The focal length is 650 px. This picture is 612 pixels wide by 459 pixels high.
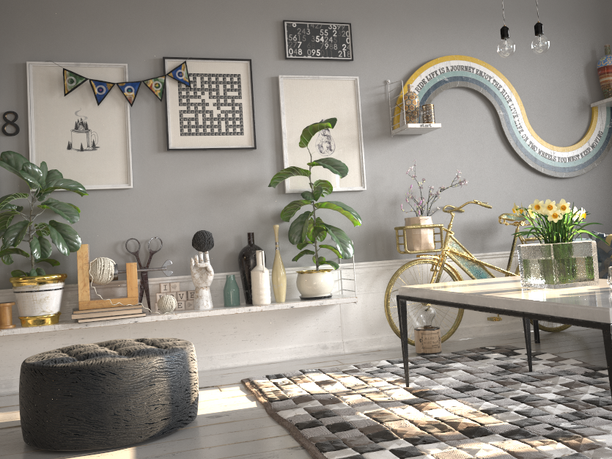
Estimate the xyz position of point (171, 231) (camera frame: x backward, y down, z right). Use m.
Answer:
(-4.14, 0.01, -0.85)

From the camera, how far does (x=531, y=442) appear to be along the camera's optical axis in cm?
222

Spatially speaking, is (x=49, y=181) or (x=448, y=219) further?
(x=448, y=219)

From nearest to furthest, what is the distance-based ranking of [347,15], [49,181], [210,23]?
1. [49,181]
2. [210,23]
3. [347,15]

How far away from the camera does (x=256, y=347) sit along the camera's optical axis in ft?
14.0

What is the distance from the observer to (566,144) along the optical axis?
500 centimetres

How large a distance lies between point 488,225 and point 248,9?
2.32 m

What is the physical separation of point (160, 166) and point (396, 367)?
192cm

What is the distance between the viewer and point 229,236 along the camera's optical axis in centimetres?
424

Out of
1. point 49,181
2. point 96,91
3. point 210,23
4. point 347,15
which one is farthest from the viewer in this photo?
point 347,15

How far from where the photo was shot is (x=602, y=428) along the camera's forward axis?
7.63 ft

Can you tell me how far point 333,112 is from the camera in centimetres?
445

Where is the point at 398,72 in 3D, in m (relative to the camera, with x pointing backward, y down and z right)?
(-4.62, -1.14, 0.67)

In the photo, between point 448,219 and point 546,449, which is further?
point 448,219

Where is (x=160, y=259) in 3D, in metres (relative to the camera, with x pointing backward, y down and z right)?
(-4.11, 0.19, -0.91)

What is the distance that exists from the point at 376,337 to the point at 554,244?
7.19ft

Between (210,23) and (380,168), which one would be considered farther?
(380,168)

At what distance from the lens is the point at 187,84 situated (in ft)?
13.7

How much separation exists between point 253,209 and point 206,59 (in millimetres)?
1027

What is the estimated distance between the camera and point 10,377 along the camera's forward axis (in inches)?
152

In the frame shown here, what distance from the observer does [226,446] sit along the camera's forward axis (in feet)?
8.25

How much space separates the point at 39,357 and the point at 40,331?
893mm

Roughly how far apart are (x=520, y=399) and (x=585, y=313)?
1025 millimetres
